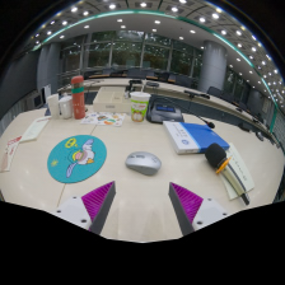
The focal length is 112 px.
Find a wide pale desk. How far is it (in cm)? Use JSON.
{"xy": [153, 191], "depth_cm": 25.6}
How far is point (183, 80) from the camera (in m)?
2.713
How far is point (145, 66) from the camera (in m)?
4.173
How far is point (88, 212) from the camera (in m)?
0.075
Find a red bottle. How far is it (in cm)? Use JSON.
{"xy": [78, 97], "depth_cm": 44.0}
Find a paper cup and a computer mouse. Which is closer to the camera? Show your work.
Paper cup: pixel (139, 106), depth: about 45.6 cm
Computer mouse: pixel (144, 162), depth: about 28.8 cm
Depths: 28.8 < 45.6
Closer to the camera: computer mouse
